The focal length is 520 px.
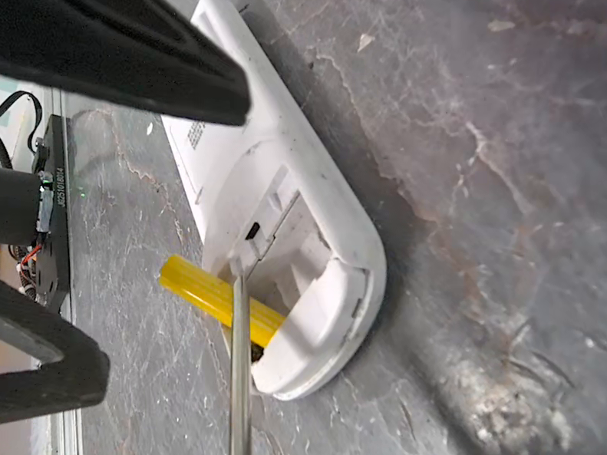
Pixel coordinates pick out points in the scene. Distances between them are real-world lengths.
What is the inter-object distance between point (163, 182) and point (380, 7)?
0.480 feet

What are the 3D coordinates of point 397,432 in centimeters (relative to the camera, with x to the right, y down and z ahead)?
(2.0, 4.3, 12.0)

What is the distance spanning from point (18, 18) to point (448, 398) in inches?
4.00

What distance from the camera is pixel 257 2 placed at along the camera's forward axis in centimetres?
20.0

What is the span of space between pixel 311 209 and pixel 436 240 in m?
0.030

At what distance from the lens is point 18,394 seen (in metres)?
0.128

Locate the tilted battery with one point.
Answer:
(224,301)

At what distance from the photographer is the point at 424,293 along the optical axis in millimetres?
120

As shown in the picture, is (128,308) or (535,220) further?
(128,308)

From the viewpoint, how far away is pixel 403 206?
0.129 meters

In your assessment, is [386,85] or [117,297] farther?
[117,297]

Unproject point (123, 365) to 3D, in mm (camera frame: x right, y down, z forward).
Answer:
(-96, 68, 264)

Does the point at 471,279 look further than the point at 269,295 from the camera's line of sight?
No

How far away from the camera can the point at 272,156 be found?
0.146 m

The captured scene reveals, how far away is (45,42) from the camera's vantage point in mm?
70

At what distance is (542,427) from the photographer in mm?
98

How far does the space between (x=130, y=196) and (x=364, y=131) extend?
188 millimetres

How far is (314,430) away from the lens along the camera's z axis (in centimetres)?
14.2
